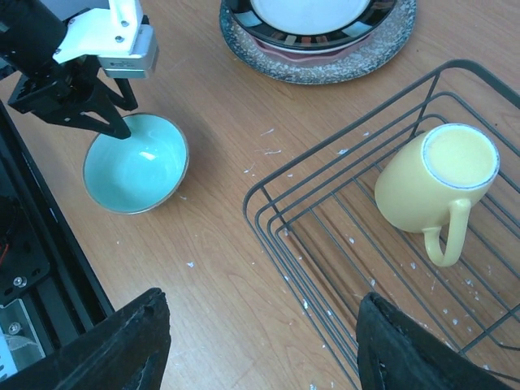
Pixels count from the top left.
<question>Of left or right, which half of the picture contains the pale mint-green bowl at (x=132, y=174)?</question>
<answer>left</answer>
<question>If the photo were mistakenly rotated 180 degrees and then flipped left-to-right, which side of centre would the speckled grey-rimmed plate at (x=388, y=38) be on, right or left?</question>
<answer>right</answer>
